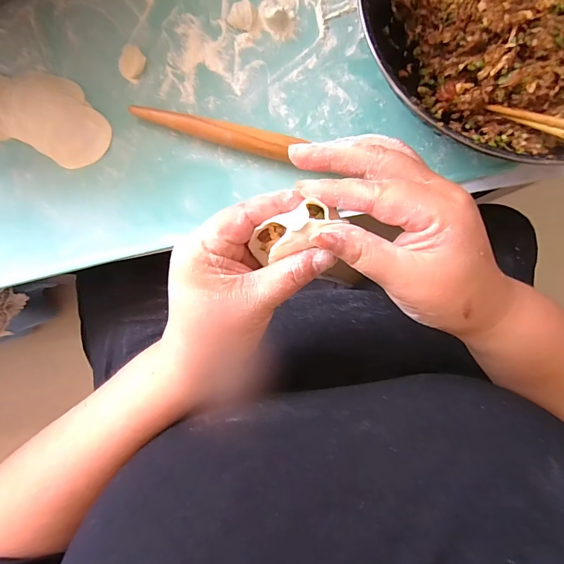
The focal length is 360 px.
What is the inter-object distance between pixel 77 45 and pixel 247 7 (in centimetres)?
18.9

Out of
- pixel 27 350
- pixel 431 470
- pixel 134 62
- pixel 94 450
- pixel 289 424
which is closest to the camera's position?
pixel 431 470

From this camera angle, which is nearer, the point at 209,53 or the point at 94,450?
the point at 94,450

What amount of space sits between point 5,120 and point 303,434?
1.394 ft

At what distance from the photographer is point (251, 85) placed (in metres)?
0.393

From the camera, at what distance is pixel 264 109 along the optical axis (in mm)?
393

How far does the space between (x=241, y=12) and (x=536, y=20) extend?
293mm

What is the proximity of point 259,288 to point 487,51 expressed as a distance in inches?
14.20

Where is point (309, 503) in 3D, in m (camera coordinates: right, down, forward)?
(0.012, 0.094, 0.158)

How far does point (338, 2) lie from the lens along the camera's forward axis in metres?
0.399

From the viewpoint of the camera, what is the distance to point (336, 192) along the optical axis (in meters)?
0.181

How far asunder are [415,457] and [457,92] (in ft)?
1.230

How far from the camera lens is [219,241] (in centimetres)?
18.8

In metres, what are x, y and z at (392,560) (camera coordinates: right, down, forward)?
(0.043, 0.108, 0.144)

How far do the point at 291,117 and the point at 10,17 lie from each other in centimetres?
32.2

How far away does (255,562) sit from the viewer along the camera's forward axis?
0.146 metres

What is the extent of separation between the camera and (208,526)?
156mm

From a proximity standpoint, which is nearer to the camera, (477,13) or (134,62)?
(477,13)

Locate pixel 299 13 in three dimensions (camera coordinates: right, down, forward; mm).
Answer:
(20, -303, 398)

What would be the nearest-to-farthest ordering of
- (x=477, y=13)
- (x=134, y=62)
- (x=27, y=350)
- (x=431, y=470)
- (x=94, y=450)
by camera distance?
1. (x=431, y=470)
2. (x=94, y=450)
3. (x=477, y=13)
4. (x=134, y=62)
5. (x=27, y=350)

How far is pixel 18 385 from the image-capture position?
1128 millimetres

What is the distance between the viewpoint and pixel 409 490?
0.160 metres
